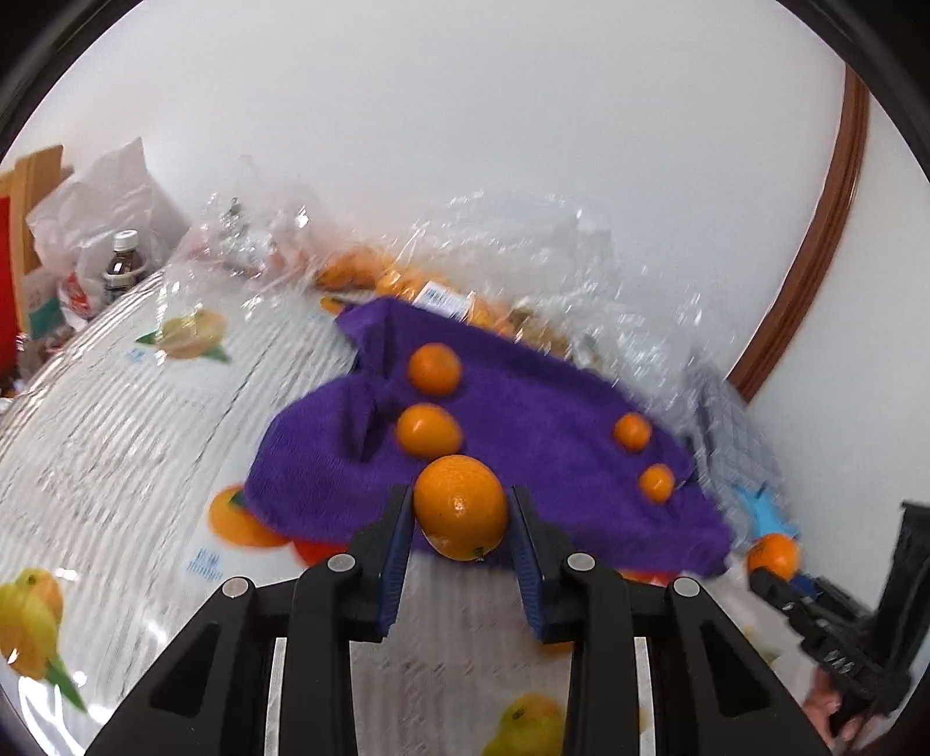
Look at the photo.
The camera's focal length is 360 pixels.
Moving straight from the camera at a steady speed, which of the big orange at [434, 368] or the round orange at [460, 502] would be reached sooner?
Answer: the round orange
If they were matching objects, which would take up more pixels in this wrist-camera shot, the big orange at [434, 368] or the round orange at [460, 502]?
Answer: the round orange
